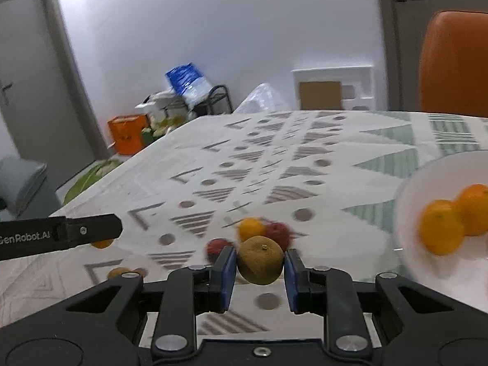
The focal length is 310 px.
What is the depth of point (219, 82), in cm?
197.1
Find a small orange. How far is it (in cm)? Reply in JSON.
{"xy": [249, 227], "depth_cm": 25.9}
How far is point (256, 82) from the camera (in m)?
1.859
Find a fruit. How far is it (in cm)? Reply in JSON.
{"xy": [439, 224], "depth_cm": 18.7}
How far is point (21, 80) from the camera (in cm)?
186.6
